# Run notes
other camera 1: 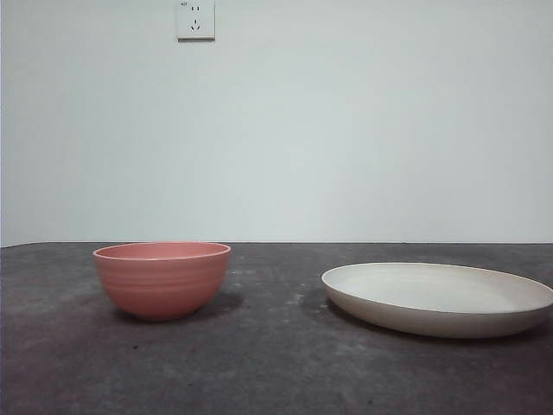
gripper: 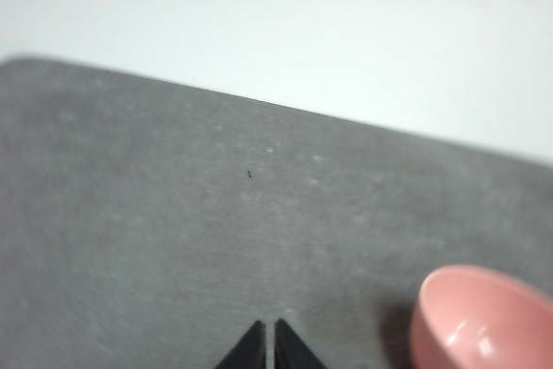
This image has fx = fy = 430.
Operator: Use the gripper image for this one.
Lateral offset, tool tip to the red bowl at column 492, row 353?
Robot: The lateral shift required before the jaws line up with the red bowl at column 492, row 353 is 15.5 centimetres right.
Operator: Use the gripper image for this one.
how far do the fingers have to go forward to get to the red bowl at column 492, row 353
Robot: Depth-wise, along the approach, the red bowl at column 492, row 353 lies in front of the fingers by 15.2 centimetres.
